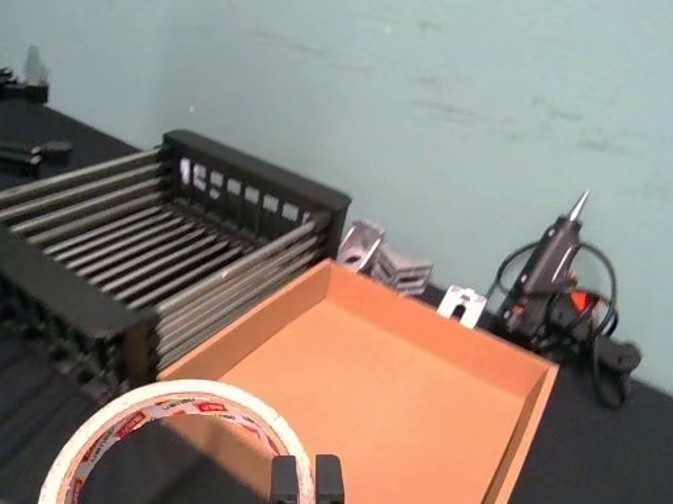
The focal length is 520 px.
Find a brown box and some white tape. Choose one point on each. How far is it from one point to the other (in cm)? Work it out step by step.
Brown box: pixel (428, 405), depth ≈ 38.0 cm
White tape: pixel (207, 398), depth ≈ 19.5 cm
Gap across the image ≈ 13.9 cm
Depth gap = 38.0 - 19.5 = 18.5 cm
Distance = sqrt(gap across the image^2 + depth gap^2) = sqrt(13.9^2 + 18.5^2) = 23.1 cm
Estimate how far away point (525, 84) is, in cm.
40.8
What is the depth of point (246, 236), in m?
0.51
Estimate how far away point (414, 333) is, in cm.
43.2
